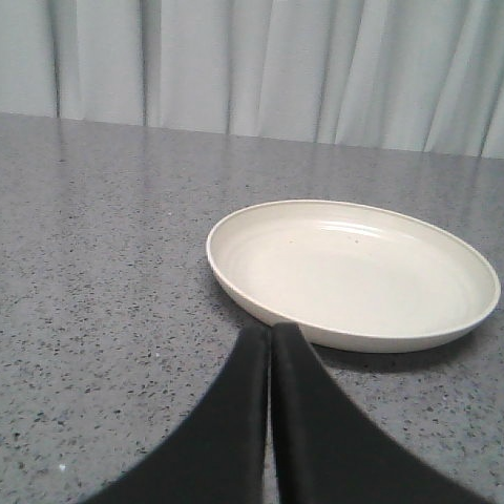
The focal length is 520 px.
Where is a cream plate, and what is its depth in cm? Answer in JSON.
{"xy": [369, 278], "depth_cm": 37.6}
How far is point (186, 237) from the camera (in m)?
0.429
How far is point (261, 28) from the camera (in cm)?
71.1
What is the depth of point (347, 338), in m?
0.277
